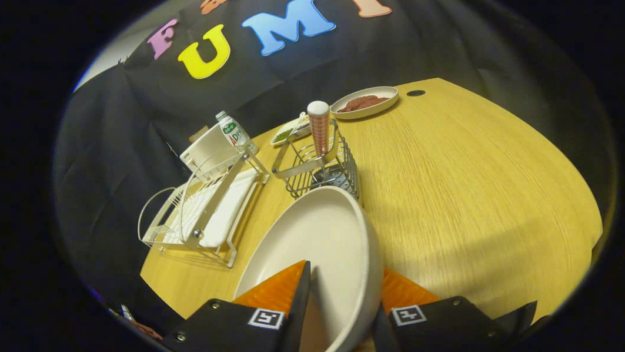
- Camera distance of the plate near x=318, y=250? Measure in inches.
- ~6.0 in
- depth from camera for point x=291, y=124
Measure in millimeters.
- ~622 mm
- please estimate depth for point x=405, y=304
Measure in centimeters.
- ~6.6 cm
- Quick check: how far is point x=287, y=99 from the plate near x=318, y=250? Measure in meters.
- ~0.787 m
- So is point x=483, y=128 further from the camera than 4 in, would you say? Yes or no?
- yes
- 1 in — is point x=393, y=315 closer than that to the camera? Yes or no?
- no
